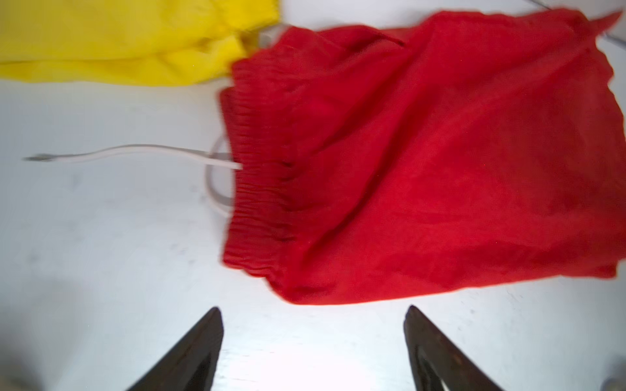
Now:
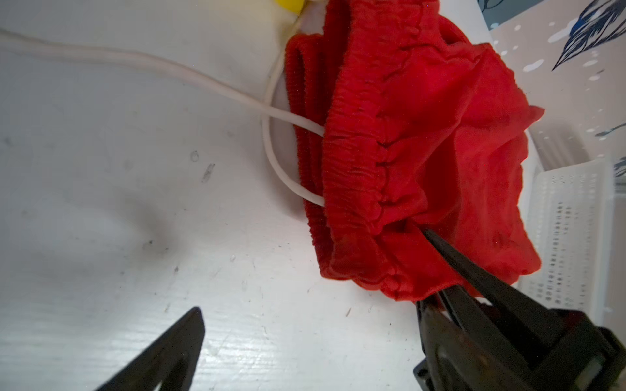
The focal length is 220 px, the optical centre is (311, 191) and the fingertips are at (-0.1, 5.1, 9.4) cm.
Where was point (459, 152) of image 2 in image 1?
[425, 127]
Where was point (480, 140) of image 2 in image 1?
[473, 98]
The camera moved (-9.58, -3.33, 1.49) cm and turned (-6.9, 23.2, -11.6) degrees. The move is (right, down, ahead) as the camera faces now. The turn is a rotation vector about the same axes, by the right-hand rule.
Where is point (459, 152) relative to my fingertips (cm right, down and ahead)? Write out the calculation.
In image 1: (425, 127)
Lens distortion: small
Corrected for the turn = (425, 127) rotated by (6.9, -23.2, 11.6) degrees = (341, 121)
Disparity in x = 341 - 459 = -118 px
Pixels from centre = 341 - 311 = 30 px
Depth = (focal length * move right - pixels from centre * move ahead) / disparity = (220 * (-9.58) - 30 * 1.49) / (-118) = (-2107.6 - 44.7) / (-118) = -2152.3 / (-118) = 18.2 cm
Right of the camera: about 12.3 cm
Down from the camera: about -3.0 cm
Offset = (right, down, depth) - fingertips = (12.3, -3.0, 18.2) - (-0.1, 5.1, 9.4) = (12.4, -8.1, 8.8) cm
Between the fingers? no
